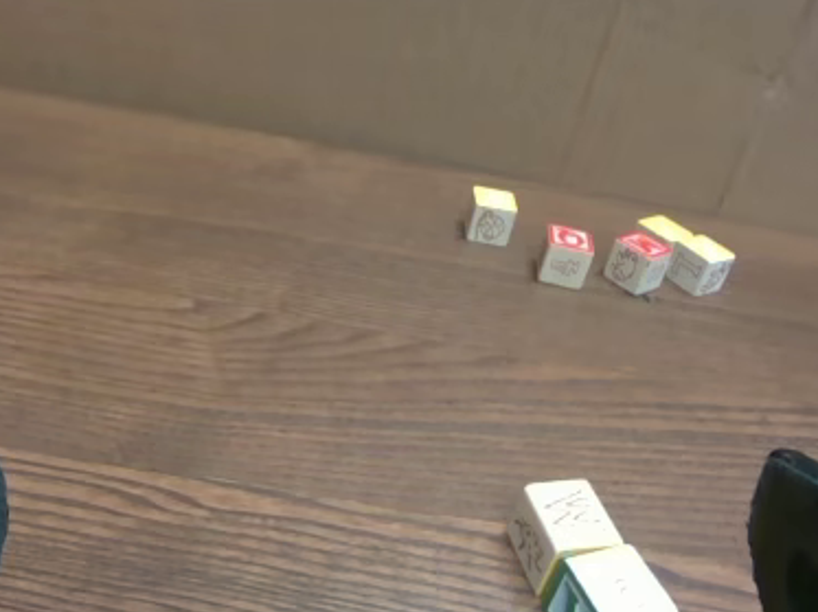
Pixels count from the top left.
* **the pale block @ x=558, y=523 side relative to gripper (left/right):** right
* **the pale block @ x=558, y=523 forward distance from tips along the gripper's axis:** 4.9 in
